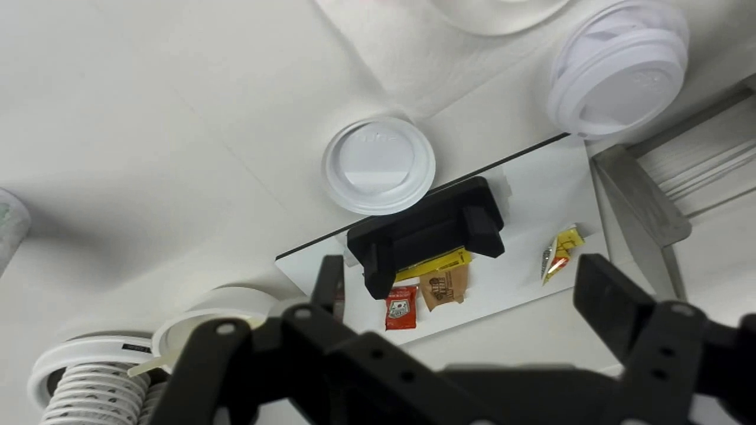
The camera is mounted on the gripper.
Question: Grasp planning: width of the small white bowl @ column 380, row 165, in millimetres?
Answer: roughly 93 millimetres

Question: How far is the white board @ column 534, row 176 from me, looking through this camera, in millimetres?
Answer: 375 millimetres, roughly.

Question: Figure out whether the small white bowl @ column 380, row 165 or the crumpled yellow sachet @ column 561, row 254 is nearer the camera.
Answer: The small white bowl is closer to the camera.

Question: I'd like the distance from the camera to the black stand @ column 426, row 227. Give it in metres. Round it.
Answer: I'd say 0.38 metres.

